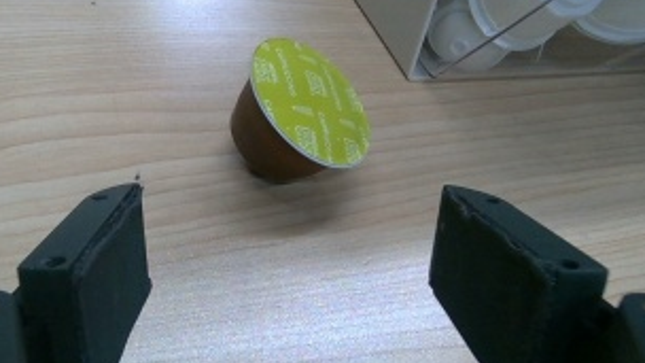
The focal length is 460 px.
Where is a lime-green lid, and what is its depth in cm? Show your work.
Position in the image: (306, 96)
Edges: (257, 50), (362, 155)
Span in the image = √((362 − 257)² + (155 − 50)²) = 148 px
Physical span ≈ 5.1 cm
Distance = focal length × physical span / span in the image = 460 × 5.1 / 148 = 15.9 cm
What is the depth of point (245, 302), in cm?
15.1
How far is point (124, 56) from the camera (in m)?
0.21
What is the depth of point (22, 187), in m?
0.16
